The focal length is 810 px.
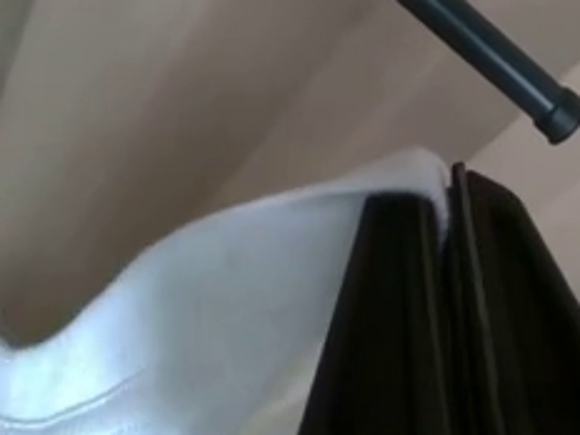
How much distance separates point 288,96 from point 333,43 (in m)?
0.083

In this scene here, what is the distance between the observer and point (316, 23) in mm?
715

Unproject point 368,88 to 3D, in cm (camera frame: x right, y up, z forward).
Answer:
(7.3, 11.7, 73.6)

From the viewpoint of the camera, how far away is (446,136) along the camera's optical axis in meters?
0.730

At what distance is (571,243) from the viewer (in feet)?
2.472

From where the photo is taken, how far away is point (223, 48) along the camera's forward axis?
785 mm

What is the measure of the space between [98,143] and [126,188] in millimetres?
66

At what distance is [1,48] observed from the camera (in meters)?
0.877

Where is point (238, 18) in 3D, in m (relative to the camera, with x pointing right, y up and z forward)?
(-0.045, 0.182, 0.756)

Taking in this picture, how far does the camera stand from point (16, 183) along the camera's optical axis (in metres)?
1.009

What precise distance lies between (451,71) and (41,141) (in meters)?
0.490

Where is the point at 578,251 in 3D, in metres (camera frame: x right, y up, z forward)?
(0.277, -0.032, 0.754)

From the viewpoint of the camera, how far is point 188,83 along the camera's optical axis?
836 millimetres

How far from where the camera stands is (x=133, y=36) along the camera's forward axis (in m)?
0.817

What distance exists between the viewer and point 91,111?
909 mm
